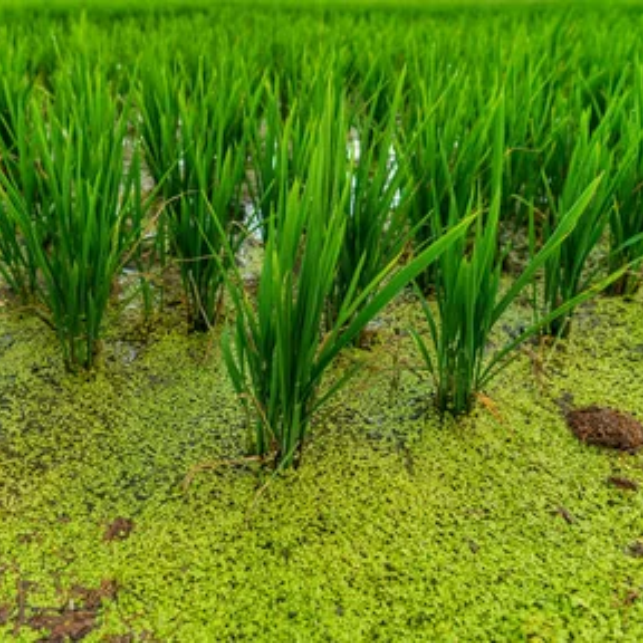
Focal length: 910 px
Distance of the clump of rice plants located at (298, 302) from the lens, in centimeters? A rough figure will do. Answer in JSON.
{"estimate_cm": 107}
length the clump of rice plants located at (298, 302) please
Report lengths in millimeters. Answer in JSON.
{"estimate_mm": 430}
